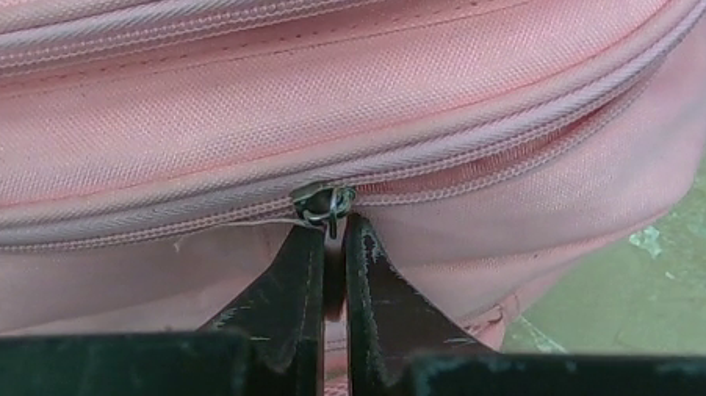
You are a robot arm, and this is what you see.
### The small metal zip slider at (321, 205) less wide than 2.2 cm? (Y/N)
Y.

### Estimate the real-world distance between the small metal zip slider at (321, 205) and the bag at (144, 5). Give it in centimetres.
5.1

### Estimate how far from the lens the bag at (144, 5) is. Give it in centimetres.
11.1

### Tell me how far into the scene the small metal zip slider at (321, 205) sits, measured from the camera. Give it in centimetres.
12.5

